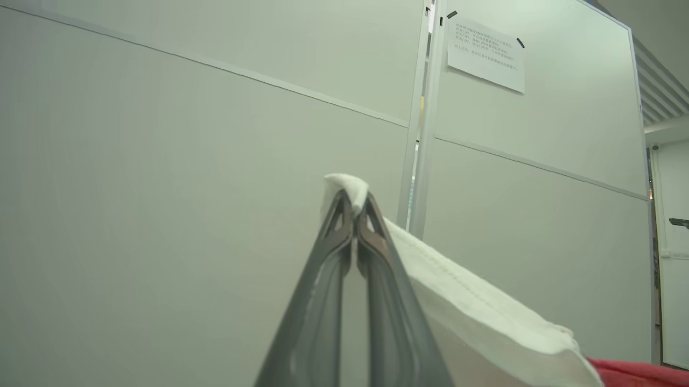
- Quick one: the pale panelled wall seen at (161, 188) or point (286, 82), which is farther out from the camera? Answer in a sentence.
- Point (286, 82) is further away.
- I'm trying to tell which is farther from the camera, point (211, 330) or point (569, 267). Answer in a sentence.
- It would be point (569, 267).
- Could you work out the distance between point (215, 167) and the pale panelled wall seen at (161, 188)? Tell me briefly.
- roughly 94 mm
- From where this photo was taken, how far away is point (215, 112)? Tell me briefly.
- Close to 479 mm.
- Please report the distance between the lens and point (283, 179). Tell me briefly.
- Maybe 502 mm.
- Let me know the depth of point (215, 167). Tell me briefly.
- 470 mm or so.
- is the camera less than 170 mm away from point (81, 184)
- No
